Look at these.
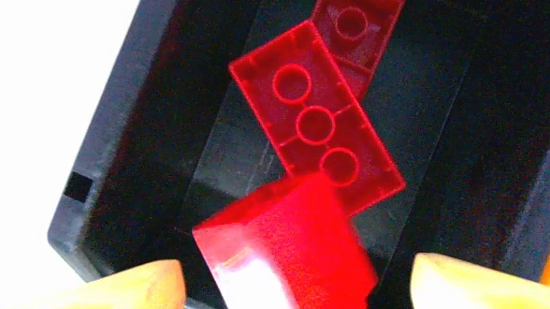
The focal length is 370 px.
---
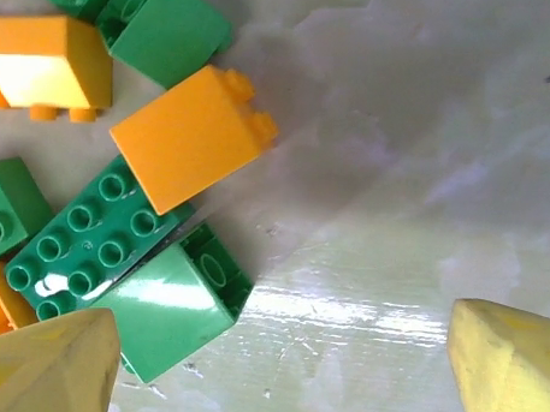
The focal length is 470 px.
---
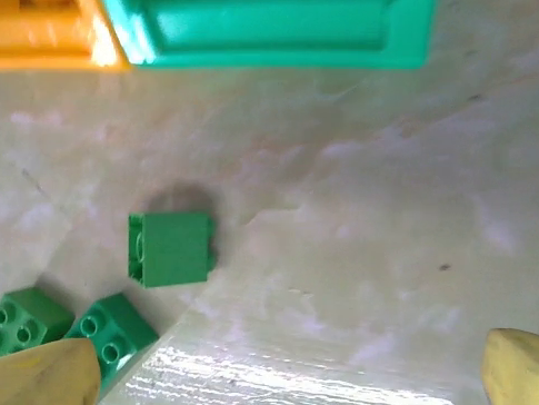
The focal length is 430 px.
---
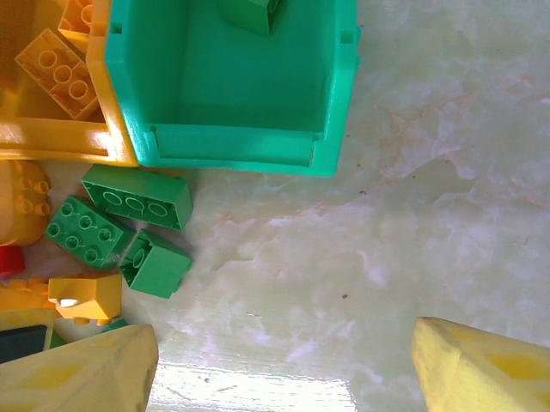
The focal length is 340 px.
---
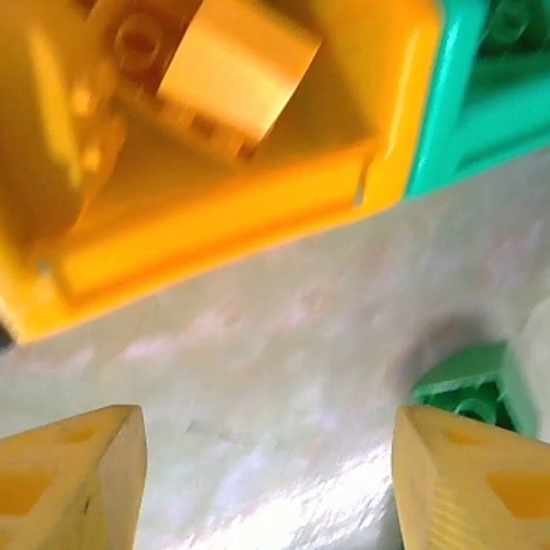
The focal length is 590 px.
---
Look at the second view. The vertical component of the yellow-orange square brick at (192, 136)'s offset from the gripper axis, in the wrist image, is 14 mm up.
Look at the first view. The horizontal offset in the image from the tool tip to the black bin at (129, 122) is 44 mm left.
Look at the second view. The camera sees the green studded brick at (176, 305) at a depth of 147 mm.
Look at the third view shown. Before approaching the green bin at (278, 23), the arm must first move 3 mm left and 59 mm up.
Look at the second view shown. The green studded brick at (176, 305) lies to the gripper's left.
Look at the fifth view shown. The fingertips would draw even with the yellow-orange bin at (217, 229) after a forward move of 68 mm.
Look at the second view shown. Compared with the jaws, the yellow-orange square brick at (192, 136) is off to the left.
